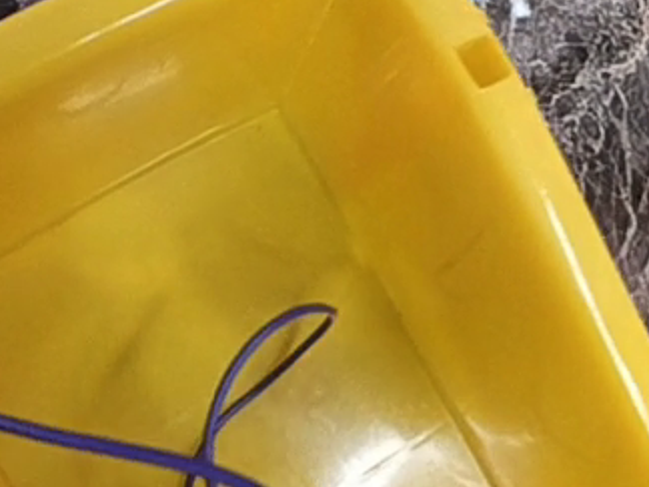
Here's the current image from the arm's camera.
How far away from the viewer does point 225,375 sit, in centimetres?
15.1 centimeters or so.

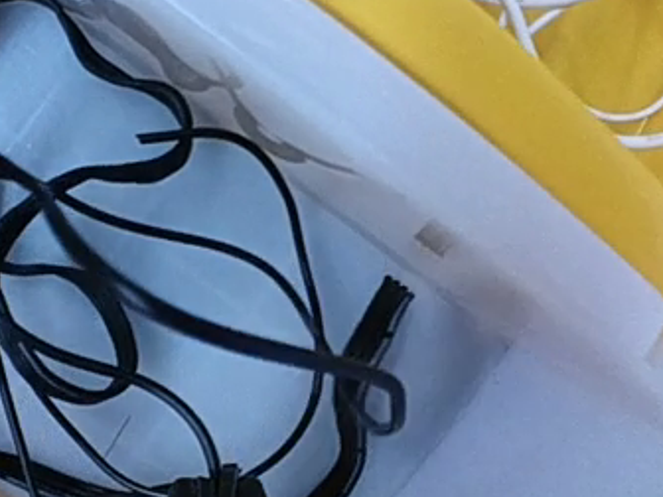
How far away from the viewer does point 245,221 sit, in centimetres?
14.2 centimeters or so.

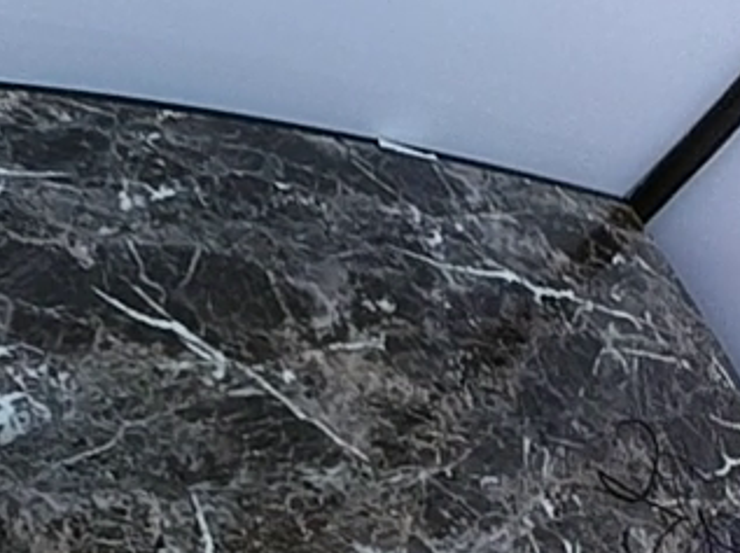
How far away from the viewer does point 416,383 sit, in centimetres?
48.4 centimeters or so.

